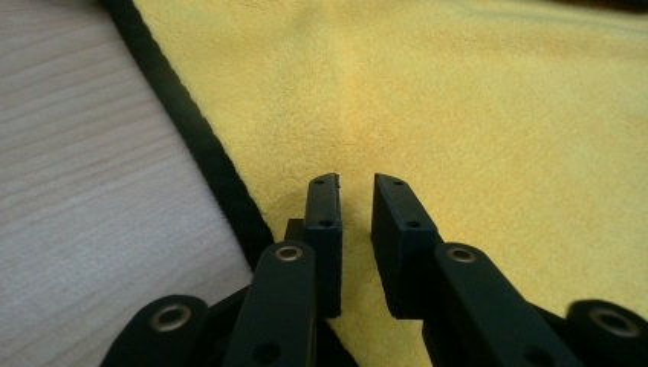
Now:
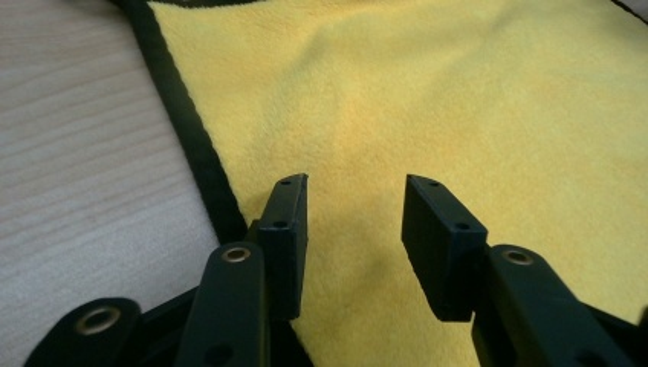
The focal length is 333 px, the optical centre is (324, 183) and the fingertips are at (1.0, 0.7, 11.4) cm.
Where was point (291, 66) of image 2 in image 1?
[282, 43]
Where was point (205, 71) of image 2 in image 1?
[194, 56]
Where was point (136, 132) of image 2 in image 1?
[121, 100]
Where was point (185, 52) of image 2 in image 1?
[171, 39]
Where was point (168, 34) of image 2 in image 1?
[151, 21]
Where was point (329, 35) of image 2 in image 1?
[317, 3]
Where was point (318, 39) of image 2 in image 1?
[307, 11]
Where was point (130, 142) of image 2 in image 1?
[115, 110]
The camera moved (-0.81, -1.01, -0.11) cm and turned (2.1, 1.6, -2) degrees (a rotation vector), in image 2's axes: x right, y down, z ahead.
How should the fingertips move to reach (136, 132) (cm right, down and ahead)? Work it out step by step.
Same point in image 1: (121, 100)
Lens distortion: small
With the camera's turn undone = (121, 100) rotated by (-2.1, -1.6, 2) degrees = (113, 104)
Disparity in y = 104 - 132 = -28 px
Pixels from centre = 104 - 183 = -79 px
Depth = (focal length × move down - pixels from centre × move ahead) / disparity = (333 × (-1.01) - (-79) × (-0.11)) / (-28) = (-336.33 - 8.69) / (-28) = -345.02 / (-28) = 12.3 cm
Right of the camera = (x - centre x) × depth / focal length = (136 - 324) × 12.3 / 333 = -6.9 cm
Down from the camera = (y - centre y) × depth / focal length = (132 - 183) × 12.3 / 333 = -1.9 cm
From the fingertips = (right, down, depth) - fingertips = (-6.9, -1.9, 12.3) - (1.0, 0.7, 11.4) = (-7.9, -2.6, 0.9) cm
Between the fingers? no
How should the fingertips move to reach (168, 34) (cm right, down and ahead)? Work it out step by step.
Same point in image 1: (151, 21)
Lens distortion: small
With the camera's turn undone = (151, 21) rotated by (-2.1, -1.6, 2) degrees = (148, 28)
Disparity in x = 148 - 168 = -20 px
Pixels from centre = 148 - 324 = -176 px
Depth = (focal length × move right - pixels from centre × move ahead) / disparity = (333 × (-0.81) - (-176) × (-0.11)) / (-20) = (-269.73 - 19.36) / (-20) = -289.09 / (-20) = 14.5 cm
Right of the camera = (x - centre x) × depth / focal length = (168 - 324) × 14.5 / 333 = -6.8 cm
Down from the camera = (y - centre y) × depth / focal length = (34 - 183) × 14.5 / 333 = -6.5 cm
From the fingertips = (right, down, depth) - fingertips = (-6.8, -6.5, 14.5) - (1.0, 0.7, 11.4) = (-7.8, -7.2, 3.1) cm
Between the fingers? no
